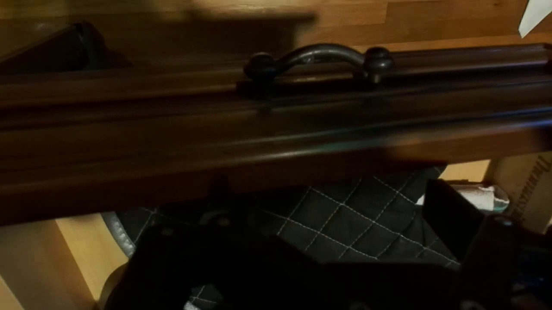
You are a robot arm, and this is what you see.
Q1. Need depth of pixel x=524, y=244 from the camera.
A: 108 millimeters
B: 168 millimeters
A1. A

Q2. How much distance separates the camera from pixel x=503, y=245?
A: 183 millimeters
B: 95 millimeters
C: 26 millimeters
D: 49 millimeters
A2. B

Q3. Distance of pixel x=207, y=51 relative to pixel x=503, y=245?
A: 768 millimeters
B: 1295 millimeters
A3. A

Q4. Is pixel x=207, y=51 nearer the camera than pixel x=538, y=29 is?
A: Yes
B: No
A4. A

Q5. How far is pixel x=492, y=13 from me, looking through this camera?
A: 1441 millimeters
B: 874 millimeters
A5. B

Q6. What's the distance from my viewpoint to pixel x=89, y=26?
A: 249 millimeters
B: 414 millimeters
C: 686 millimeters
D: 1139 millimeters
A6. C

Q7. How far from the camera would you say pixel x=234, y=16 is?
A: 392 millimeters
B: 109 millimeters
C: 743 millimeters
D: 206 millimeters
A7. C

